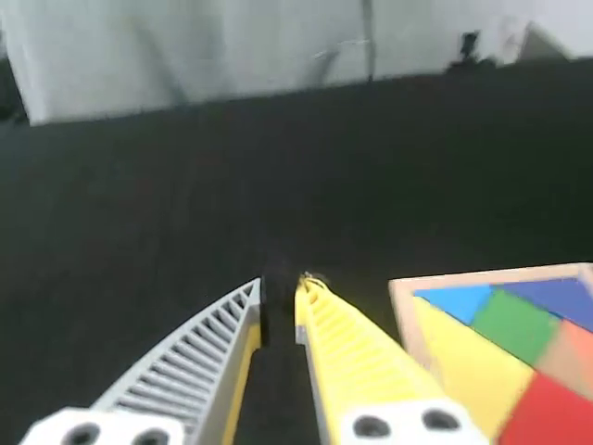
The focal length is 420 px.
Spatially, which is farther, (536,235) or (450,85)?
(450,85)

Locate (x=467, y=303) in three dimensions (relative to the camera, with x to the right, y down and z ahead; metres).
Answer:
(0.109, 0.052, 0.255)

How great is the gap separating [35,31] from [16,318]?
404 millimetres

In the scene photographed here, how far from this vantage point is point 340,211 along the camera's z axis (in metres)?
0.33

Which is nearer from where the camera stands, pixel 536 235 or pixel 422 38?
pixel 536 235

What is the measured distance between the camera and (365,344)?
0.316 feet

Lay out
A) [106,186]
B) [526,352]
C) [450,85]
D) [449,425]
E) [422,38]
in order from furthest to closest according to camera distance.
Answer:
1. [422,38]
2. [450,85]
3. [106,186]
4. [526,352]
5. [449,425]

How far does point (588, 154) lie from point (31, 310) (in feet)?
1.44

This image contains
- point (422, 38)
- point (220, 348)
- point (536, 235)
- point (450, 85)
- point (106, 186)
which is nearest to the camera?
point (220, 348)

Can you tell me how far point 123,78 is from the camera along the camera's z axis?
0.60 m

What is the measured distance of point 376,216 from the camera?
1.053 ft

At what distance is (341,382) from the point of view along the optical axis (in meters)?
0.09

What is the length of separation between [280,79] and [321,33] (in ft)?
0.28

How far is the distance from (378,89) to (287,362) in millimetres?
310

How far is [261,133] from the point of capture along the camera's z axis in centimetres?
41.5

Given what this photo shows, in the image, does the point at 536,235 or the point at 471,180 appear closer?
the point at 536,235

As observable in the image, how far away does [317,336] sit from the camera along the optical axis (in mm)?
103

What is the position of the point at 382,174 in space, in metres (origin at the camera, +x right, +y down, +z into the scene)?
(0.080, -0.036, 0.354)

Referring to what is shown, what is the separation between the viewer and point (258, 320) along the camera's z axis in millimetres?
115

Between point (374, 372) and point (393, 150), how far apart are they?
0.31 meters

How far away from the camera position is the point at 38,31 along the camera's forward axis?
528 millimetres

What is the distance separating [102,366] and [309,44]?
49.3 cm

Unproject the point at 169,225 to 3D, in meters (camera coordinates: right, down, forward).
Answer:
(-0.094, 0.007, 0.338)
